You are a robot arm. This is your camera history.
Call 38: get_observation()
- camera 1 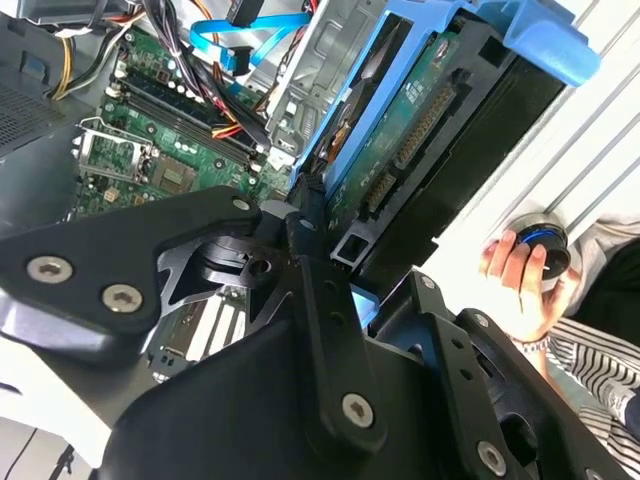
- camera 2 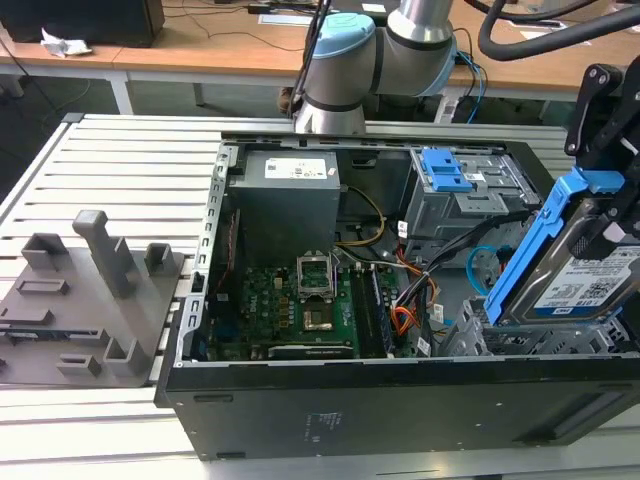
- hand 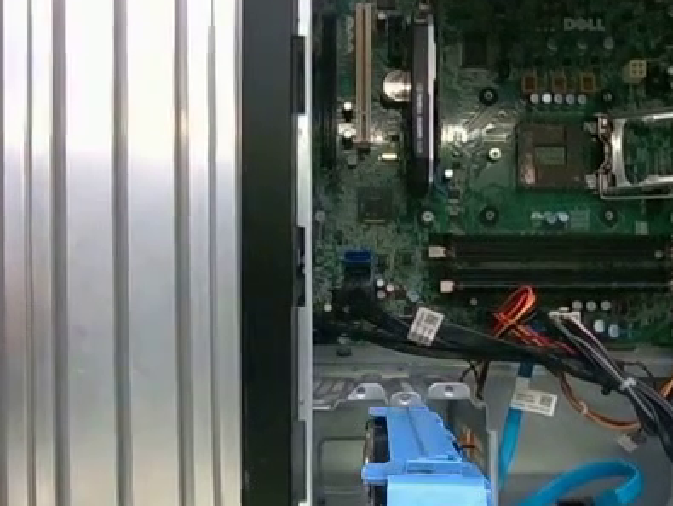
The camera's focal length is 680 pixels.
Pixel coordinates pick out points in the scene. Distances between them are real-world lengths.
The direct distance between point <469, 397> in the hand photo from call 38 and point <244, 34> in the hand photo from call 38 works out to 0.170 metres.
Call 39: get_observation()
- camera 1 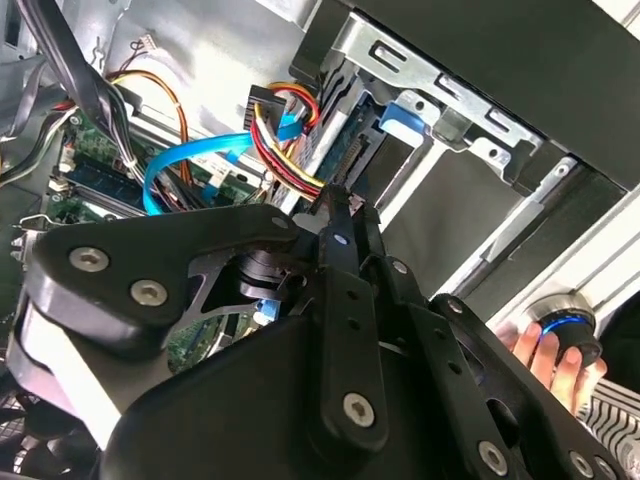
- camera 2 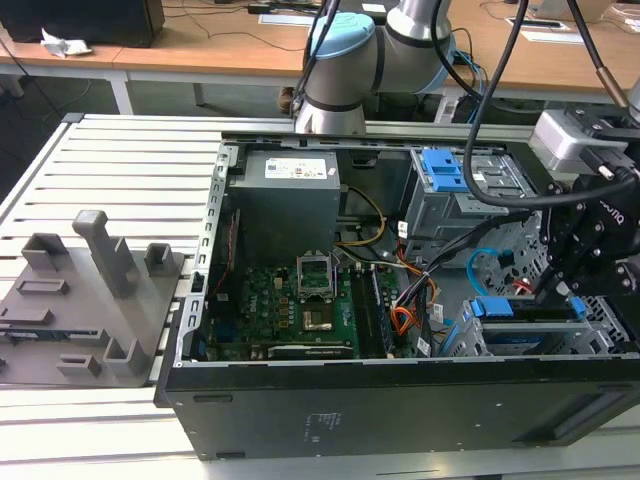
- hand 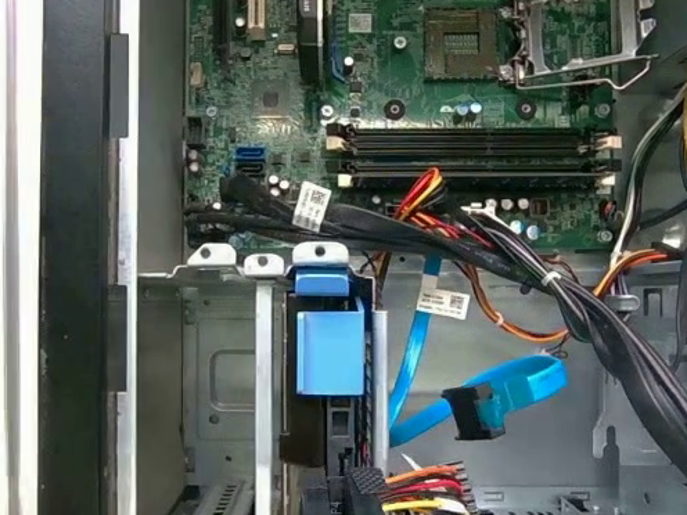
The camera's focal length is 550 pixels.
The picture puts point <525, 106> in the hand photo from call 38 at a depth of 0.426 metres.
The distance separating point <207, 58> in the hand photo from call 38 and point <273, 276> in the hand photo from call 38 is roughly 0.243 metres.
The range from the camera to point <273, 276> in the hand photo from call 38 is 0.263 metres.
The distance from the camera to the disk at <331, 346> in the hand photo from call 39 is 0.172 metres.
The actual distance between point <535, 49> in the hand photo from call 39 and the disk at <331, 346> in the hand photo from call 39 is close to 0.236 metres.
